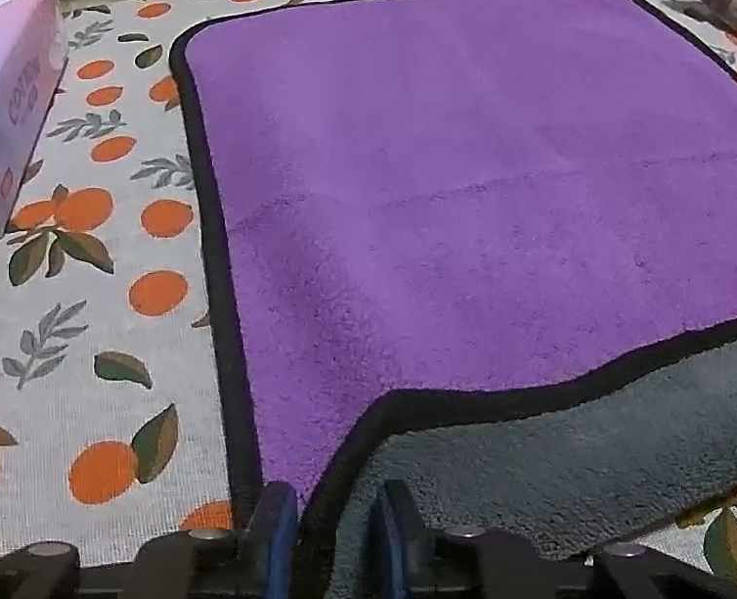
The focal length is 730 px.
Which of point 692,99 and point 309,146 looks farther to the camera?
point 692,99

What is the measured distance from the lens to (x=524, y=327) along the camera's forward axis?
0.753 feet

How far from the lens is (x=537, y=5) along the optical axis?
1.335 ft

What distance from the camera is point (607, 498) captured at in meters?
0.17

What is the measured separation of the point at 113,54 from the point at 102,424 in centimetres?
25.2

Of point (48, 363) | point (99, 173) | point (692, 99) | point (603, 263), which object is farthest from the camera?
point (692, 99)

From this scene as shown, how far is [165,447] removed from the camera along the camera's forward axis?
0.20 m

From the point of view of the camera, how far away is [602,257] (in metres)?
0.25

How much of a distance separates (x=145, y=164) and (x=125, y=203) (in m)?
0.03

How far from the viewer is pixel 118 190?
0.28 metres

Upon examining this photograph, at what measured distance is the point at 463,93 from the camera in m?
0.33

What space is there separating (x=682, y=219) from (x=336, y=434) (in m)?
0.17

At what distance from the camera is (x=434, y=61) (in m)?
0.35

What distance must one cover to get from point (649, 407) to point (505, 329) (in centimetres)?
5.7

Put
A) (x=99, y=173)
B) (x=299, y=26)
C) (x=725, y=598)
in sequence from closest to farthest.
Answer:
(x=725, y=598) → (x=99, y=173) → (x=299, y=26)

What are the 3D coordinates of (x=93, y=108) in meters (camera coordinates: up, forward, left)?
(0.095, 0.332, 0.134)

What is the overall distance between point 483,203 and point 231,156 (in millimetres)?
103

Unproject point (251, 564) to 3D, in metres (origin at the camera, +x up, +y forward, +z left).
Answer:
(-0.037, 0.098, 0.016)

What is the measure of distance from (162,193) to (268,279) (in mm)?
71

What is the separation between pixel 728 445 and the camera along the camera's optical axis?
18.3 centimetres

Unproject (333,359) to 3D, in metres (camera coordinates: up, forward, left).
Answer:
(-0.018, 0.219, 0.010)

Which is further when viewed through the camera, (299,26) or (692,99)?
(299,26)

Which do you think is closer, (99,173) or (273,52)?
(99,173)
